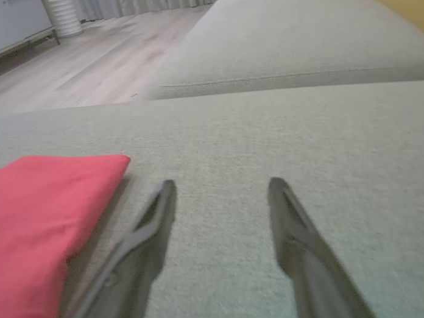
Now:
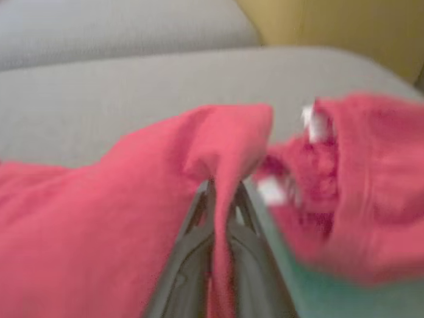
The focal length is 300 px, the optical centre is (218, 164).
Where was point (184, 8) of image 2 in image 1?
[369, 37]
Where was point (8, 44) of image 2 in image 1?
[200, 71]
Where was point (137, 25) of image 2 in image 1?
[322, 54]
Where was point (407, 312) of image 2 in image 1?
out of view
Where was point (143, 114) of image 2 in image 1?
[398, 146]
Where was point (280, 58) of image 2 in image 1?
out of view
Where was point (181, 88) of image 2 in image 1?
out of view
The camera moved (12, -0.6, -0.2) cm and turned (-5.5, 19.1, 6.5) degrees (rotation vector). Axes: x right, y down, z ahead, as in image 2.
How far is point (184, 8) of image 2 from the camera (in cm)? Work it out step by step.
In image 1: (369, 37)
Lens distortion: small
With the camera's turn undone = (369, 37) rotated by (5.5, -19.1, -6.5) degrees = (247, 5)
Disparity in x = 247 - 184 = 63 px
Pixels from centre = 247 - 218 = 29 px
Depth = (focal length × move right - pixels from centre × move ahead) / disparity = (300 × 12 - 29 × (-0.2)) / 63 = (3600 - (-5.8)) / 63 = 3605.8 / 63 = 57.2 cm
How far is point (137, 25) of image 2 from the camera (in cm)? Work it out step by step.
In image 1: (322, 54)
Lens distortion: small
With the camera's turn undone = (322, 54) rotated by (5.5, -19.1, -6.5) degrees = (206, 21)
Disparity in x = 206 - 137 = 69 px
Pixels from centre = 206 - 218 = -12 px
Depth = (focal length × move right - pixels from centre × move ahead) / disparity = (300 × 12 - (-12) × (-0.2)) / 69 = (3600 - 2.4) / 69 = 3597.6 / 69 = 52.1 cm
